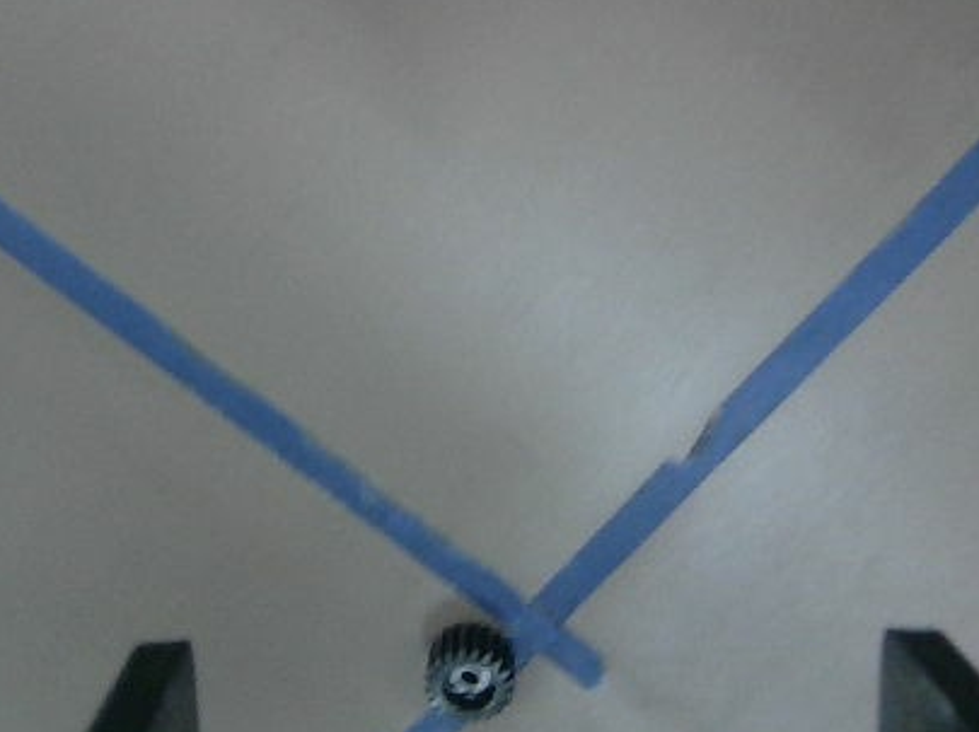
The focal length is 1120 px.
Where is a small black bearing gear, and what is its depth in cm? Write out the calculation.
Position in the image: (472, 665)
Edges: (426, 671), (513, 671)
Size in pixels = 513 - 426 = 87 px
Actual size ≈ 2.2 cm
Depth = focal length * actual size / size in pixels = 1120 * 2.2 / 87 = 28.3 cm
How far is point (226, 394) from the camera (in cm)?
26.9
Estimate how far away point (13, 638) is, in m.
0.297
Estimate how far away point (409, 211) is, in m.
0.252
